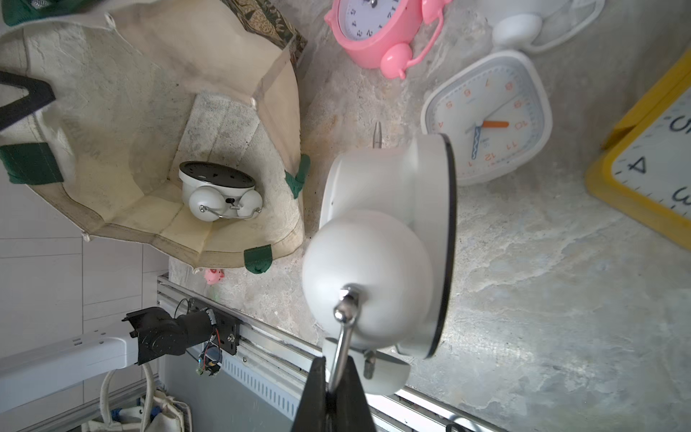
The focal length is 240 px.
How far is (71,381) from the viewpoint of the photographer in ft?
1.14

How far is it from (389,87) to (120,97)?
343 mm

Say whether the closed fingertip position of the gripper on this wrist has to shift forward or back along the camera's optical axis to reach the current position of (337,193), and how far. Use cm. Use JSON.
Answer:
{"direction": "forward", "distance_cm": 2.5}

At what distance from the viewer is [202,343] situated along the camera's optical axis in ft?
1.75

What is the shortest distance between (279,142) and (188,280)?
0.52m

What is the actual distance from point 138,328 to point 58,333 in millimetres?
394

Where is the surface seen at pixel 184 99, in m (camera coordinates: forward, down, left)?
(0.392, -0.192, 0.247)

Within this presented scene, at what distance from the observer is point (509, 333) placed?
0.778 feet

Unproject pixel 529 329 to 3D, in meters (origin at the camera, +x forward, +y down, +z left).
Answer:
(0.228, 0.091, -0.183)

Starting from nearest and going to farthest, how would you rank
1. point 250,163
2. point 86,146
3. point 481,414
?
point 481,414
point 86,146
point 250,163

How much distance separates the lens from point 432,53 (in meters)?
0.28

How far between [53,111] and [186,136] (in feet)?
0.61

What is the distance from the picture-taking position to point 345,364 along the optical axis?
0.258 feet

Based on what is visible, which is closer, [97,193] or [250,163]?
[97,193]

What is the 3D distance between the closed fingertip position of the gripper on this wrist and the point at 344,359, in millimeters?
20

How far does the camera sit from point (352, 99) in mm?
339

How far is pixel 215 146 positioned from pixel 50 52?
0.23m

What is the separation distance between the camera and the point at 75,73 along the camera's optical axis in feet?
0.84

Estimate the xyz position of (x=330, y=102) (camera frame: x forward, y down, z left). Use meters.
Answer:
(0.360, -0.171, 0.009)

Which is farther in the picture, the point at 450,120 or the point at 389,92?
the point at 389,92

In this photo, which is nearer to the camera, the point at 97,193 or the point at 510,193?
the point at 510,193

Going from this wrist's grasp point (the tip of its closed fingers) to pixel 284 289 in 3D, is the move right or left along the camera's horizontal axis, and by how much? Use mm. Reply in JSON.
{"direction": "left", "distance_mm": 92}

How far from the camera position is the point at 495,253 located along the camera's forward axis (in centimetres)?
24.4

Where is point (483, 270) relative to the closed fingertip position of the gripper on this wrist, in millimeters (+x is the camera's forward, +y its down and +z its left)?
(154, -7, -152)

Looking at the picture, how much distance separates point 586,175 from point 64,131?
526 mm

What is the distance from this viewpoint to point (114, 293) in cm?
66.4

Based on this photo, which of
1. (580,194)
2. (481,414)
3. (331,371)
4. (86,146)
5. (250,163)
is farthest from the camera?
(250,163)
